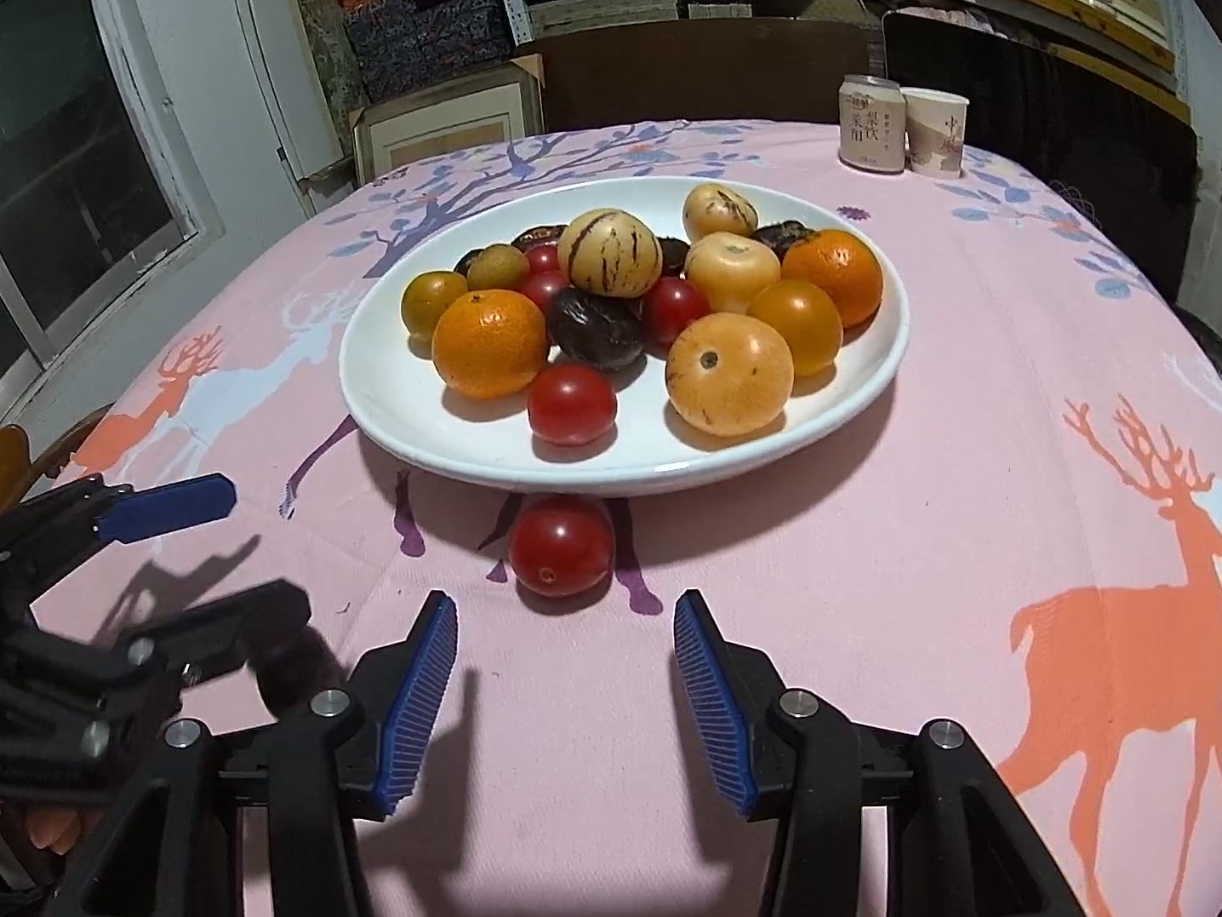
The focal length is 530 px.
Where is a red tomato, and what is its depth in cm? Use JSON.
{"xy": [562, 547], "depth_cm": 14.2}
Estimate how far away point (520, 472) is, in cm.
14.3
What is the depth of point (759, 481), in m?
0.171
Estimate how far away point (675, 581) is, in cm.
15.4
